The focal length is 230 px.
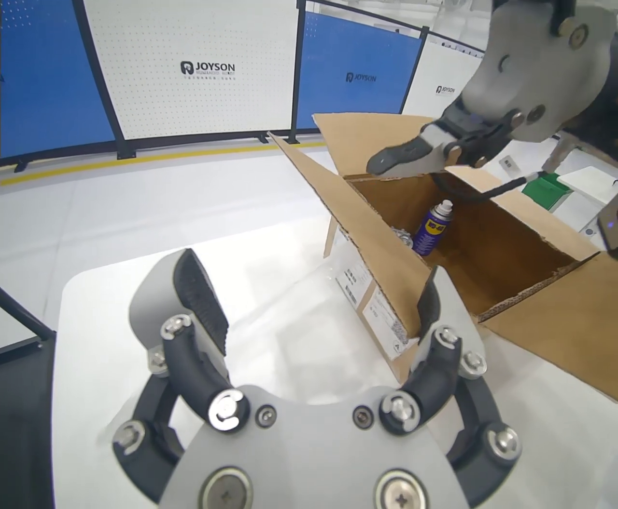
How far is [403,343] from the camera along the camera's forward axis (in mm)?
274

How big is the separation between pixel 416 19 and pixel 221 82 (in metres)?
2.40

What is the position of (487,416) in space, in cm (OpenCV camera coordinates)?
(5.2, 5.0, 6.6)

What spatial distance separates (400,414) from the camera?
6.1cm

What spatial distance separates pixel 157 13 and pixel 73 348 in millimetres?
2192

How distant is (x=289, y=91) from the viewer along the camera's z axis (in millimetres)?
2132

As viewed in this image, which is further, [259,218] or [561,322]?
[259,218]

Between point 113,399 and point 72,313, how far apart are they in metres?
0.14

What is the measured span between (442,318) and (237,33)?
2422mm

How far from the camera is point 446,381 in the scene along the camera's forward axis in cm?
6.7

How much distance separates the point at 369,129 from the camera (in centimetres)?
36.5

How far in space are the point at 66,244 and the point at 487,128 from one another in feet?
5.69

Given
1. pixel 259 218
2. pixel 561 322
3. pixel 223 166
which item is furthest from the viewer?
pixel 223 166

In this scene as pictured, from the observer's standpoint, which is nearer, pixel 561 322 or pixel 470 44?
pixel 561 322

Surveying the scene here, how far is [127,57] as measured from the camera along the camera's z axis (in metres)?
1.46

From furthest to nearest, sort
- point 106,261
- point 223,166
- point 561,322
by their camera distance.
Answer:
point 223,166
point 106,261
point 561,322

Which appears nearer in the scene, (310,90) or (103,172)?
(103,172)

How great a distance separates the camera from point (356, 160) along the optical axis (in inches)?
12.99

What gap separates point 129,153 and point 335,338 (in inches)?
94.23

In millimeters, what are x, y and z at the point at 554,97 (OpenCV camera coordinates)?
(129, -85, 109)

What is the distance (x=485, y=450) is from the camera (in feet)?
0.20

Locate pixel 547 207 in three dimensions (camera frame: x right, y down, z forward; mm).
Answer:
(1594, -321, 1491)

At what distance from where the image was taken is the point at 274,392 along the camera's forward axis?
270 millimetres
